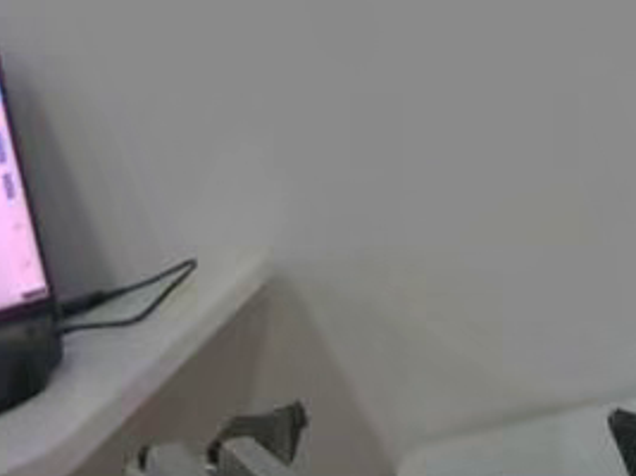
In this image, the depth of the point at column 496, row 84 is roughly 62 cm.
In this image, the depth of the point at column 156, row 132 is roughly 72 cm.
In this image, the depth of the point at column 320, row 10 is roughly 64 cm.
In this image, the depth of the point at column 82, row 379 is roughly 52 cm.
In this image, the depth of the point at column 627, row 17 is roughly 58 cm.
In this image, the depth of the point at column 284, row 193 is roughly 70 cm.
